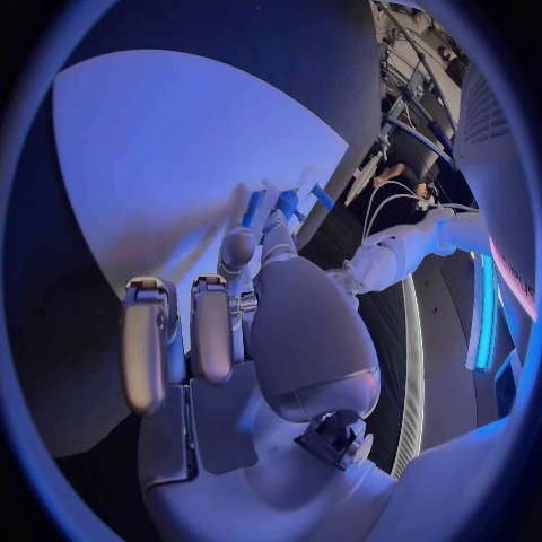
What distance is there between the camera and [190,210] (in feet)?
0.311

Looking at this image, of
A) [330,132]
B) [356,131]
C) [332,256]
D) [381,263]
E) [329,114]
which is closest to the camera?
[329,114]

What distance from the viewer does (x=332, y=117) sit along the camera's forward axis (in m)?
0.147

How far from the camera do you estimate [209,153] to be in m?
0.078

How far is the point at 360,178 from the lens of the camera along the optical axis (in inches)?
53.74

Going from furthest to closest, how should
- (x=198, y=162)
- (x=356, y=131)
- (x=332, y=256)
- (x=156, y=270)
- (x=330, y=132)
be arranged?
(x=332, y=256), (x=356, y=131), (x=330, y=132), (x=156, y=270), (x=198, y=162)

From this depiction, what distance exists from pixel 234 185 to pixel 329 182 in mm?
316

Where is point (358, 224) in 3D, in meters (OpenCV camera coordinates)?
(1.369, -0.549, 1.976)

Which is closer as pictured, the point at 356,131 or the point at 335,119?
the point at 335,119

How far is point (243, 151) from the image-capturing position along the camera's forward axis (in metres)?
0.097

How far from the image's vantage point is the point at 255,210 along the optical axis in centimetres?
13.6

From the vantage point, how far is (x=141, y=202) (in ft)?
0.205

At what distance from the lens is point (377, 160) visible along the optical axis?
113.1cm

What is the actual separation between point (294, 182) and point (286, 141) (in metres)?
0.066

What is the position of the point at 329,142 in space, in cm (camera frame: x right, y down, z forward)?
(9.3, -15.1, 18.3)

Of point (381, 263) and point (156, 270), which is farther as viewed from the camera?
point (381, 263)

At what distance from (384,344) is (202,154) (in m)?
1.999

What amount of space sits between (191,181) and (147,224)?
0.034 metres

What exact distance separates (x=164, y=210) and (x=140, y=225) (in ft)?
0.053

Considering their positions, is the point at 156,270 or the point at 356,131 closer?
the point at 156,270

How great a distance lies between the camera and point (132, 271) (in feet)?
0.261

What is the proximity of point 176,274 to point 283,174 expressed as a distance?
13.8 centimetres

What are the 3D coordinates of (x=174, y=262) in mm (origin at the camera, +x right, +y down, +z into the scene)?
(-76, -5, 112)
